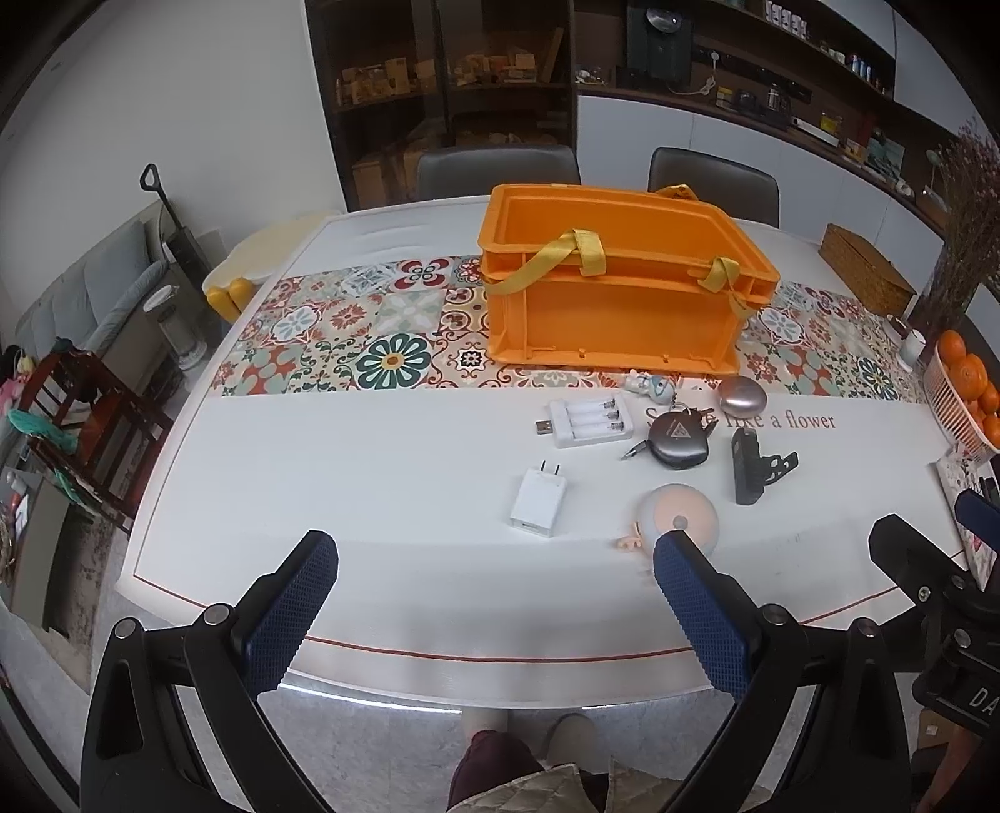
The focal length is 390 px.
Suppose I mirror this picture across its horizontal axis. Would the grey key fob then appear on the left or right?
Right.
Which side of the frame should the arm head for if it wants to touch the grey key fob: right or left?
Right.
